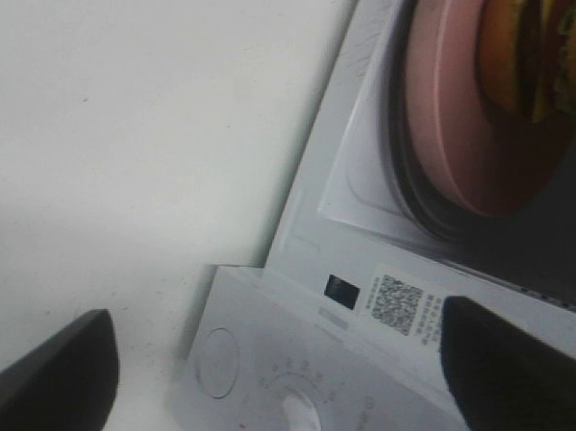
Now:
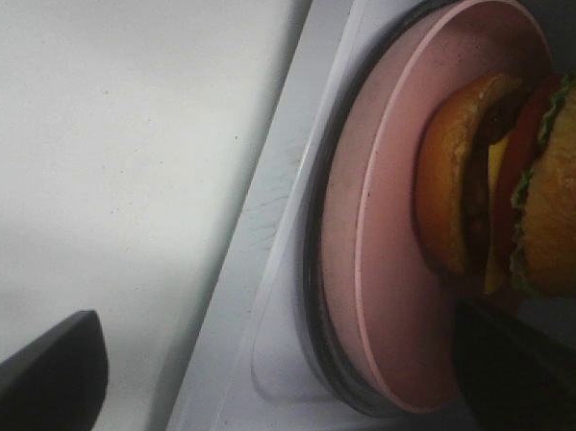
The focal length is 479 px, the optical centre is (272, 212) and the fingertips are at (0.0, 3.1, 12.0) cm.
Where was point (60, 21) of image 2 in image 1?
out of view
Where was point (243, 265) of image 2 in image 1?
[341, 93]
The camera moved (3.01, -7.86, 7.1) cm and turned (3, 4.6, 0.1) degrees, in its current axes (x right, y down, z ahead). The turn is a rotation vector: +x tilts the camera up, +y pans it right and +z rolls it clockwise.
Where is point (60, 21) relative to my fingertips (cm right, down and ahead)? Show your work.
Same point in image 1: out of view, so can't triangulate
Depth by eye ≈ 17.6 cm
Right of the camera = (x - centre x) · depth / focal length = (60 - 272) · 17.6 / 479 = -7.8 cm
Down from the camera = (y - centre y) · depth / focal length = (21 - 212) · 17.6 / 479 = -7.0 cm
From the fingertips = (right, down, depth) - fingertips = (-7.8, -7.0, 17.6) - (0.0, 3.1, 12.0) = (-7.8, -10.1, 5.6) cm
Between the fingers? no
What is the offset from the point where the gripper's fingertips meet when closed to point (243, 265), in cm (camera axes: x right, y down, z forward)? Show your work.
Same point in image 1: (341, 93)
Lens distortion: small
Corrected for the turn = (341, 93) rotated by (-3, -4.6, -0.1) degrees = (301, 120)
Shift in y = 120 - 265 = -145 px
Pixels from centre = 120 - 212 = -92 px
Depth = (focal length · move down - pixels from centre · move ahead) / shift = (479 · (-7.86) - (-92) · 7.1) / (-145) = (-3764.94 - (-653.2)) / (-145) = -3111.74 / (-145) = 21.5 cm
Right of the camera = (x - centre x) · depth / focal length = (243 - 272) · 21.5 / 479 = -1.3 cm
Down from the camera = (y - centre y) · depth / focal length = (265 - 212) · 21.5 / 479 = 2.4 cm
From the fingertips = (right, down, depth) - fingertips = (-1.3, 2.4, 21.5) - (0.0, 3.1, 12.0) = (-1.3, -0.7, 9.5) cm
Between the fingers? no
